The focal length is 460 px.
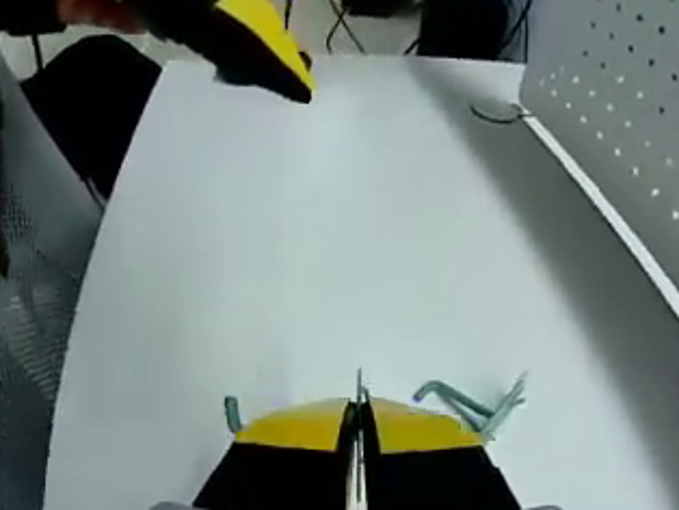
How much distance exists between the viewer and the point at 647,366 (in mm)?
223

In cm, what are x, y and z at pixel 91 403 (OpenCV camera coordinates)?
(-11.9, 7.6, 19.2)

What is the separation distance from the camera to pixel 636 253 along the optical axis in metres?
0.292

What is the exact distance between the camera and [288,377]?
21.7 centimetres

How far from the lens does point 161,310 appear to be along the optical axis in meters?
0.237

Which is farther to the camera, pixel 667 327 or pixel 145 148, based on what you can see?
pixel 145 148

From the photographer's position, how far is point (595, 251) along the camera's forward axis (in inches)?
11.62

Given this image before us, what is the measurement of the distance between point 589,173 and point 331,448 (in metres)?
0.349

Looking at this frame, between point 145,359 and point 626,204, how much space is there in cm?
33.9

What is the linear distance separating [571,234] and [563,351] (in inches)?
4.39

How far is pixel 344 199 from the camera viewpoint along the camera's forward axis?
0.320 m

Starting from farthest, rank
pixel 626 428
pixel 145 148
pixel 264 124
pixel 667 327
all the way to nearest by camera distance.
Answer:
1. pixel 264 124
2. pixel 145 148
3. pixel 667 327
4. pixel 626 428

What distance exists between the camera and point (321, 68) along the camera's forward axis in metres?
0.490

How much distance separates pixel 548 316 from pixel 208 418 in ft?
0.639

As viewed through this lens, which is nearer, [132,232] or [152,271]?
[152,271]

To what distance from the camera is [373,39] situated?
2.882 meters

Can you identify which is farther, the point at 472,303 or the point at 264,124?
the point at 264,124

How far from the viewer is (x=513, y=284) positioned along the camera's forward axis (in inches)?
10.63

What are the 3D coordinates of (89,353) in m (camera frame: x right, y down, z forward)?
(-0.129, 0.056, 0.211)

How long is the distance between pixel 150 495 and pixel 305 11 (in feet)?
12.018

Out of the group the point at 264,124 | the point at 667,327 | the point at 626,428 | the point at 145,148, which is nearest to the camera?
the point at 626,428

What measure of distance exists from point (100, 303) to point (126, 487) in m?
0.109

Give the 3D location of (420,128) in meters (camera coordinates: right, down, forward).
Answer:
(0.075, -0.115, 0.403)
